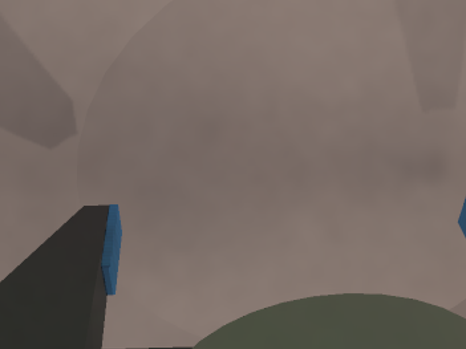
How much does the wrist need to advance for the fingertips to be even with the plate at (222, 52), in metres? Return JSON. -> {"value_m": 0.016}
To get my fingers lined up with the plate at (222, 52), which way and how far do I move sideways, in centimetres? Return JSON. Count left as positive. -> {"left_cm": 1.8}
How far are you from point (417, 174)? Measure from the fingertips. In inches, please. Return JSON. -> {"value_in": 1.5}
